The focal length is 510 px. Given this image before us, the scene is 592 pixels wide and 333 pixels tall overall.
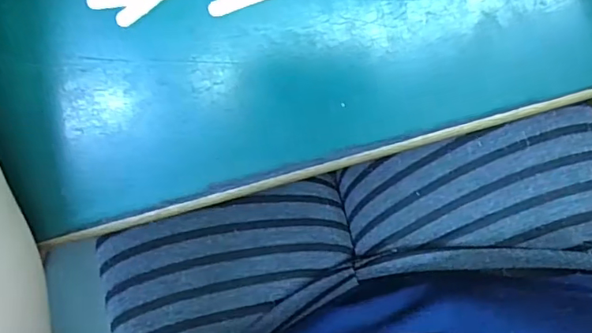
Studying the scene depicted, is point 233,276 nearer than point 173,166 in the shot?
No

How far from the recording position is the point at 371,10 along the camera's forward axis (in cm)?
19.7

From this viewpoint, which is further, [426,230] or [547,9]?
[426,230]

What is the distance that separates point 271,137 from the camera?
0.663ft

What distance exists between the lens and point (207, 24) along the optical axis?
19.7cm

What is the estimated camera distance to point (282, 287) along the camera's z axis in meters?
0.349

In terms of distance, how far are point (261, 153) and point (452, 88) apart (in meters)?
0.080

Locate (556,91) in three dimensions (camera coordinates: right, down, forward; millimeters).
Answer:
(104, -30, 201)

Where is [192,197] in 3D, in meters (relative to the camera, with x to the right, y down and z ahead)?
(-0.041, 0.013, 0.206)

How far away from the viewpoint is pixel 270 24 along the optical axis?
19.7cm

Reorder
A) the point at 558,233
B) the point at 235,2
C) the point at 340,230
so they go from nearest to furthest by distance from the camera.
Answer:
the point at 235,2
the point at 558,233
the point at 340,230

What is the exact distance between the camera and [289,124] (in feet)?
0.661

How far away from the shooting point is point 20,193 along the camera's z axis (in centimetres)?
19.7

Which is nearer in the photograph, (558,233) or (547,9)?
(547,9)

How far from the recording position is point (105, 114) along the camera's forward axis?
0.656 feet

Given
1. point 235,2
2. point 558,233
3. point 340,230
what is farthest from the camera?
point 340,230

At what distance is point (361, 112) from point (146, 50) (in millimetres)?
86

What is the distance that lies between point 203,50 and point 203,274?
0.631 feet

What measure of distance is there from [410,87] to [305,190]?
0.661 feet

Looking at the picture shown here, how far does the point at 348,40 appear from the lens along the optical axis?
198 mm

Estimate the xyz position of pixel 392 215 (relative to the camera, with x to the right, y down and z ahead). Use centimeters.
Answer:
(6.9, 3.5, 36.4)

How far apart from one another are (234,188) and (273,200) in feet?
0.565
